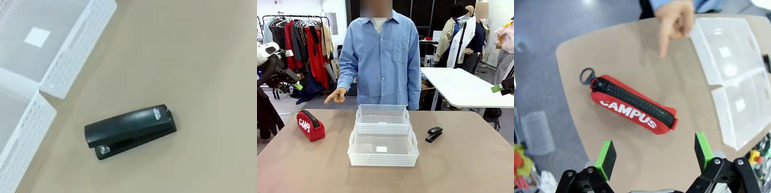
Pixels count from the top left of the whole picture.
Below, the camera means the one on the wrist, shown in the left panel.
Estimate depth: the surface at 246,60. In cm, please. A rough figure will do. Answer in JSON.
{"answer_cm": 49}
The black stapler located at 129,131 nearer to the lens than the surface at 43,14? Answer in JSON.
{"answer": true}
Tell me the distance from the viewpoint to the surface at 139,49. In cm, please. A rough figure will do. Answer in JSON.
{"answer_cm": 57}
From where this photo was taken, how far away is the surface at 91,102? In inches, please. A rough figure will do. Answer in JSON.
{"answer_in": 22}
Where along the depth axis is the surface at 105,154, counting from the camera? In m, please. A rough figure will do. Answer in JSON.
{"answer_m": 0.50}
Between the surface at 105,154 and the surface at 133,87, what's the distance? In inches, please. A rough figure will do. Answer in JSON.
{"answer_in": 4}
